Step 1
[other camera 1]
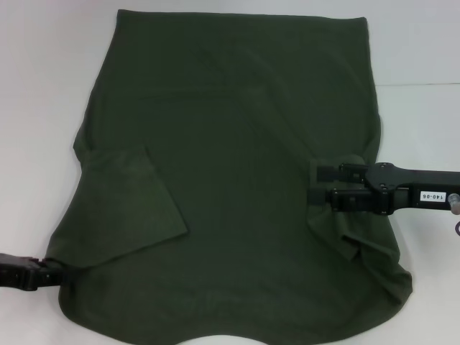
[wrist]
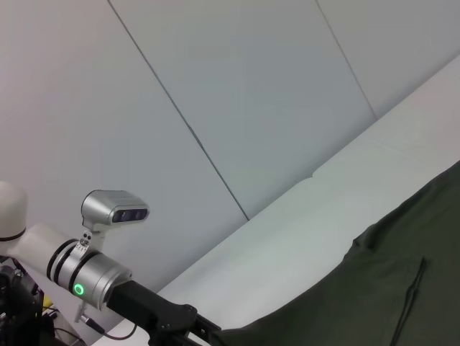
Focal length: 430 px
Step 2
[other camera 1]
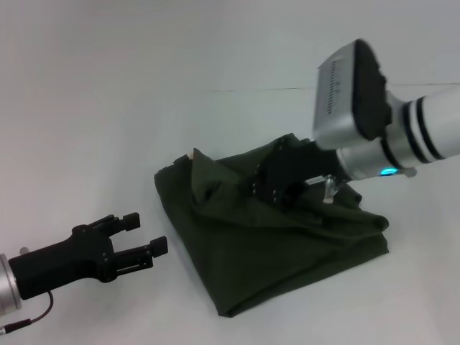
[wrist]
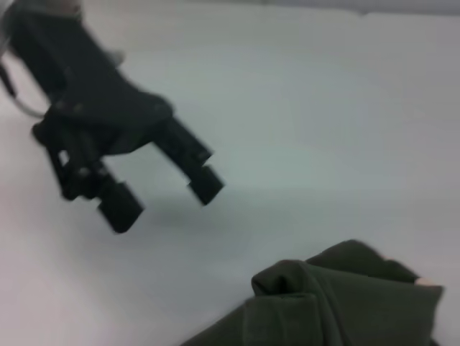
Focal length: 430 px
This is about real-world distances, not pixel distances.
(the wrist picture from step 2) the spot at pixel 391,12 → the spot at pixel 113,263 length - 0.67 meters
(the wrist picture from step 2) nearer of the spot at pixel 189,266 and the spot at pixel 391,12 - The spot at pixel 189,266
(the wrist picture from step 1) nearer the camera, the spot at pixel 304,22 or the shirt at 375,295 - The shirt at 375,295
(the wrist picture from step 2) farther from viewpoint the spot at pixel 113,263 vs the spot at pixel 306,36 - The spot at pixel 306,36
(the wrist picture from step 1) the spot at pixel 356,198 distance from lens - 0.71 meters
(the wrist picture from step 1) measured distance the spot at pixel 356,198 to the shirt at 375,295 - 0.26 meters
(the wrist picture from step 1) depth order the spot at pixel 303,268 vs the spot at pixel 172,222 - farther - The spot at pixel 172,222
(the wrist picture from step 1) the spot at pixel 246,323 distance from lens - 0.58 meters
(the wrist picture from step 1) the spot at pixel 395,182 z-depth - 0.68 meters
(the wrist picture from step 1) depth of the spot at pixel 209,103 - 0.87 meters
